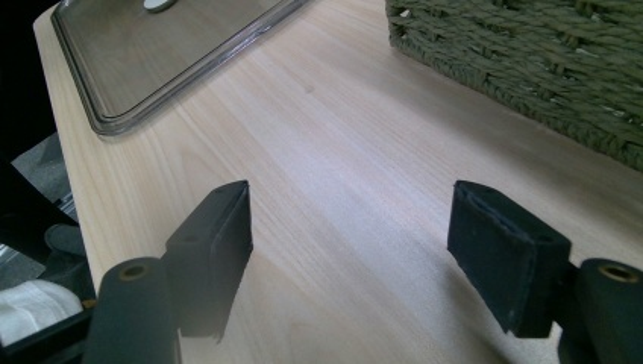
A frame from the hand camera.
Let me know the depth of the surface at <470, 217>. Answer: 84 mm
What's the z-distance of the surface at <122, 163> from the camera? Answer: 206 mm
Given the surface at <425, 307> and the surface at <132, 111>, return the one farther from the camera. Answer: the surface at <132, 111>
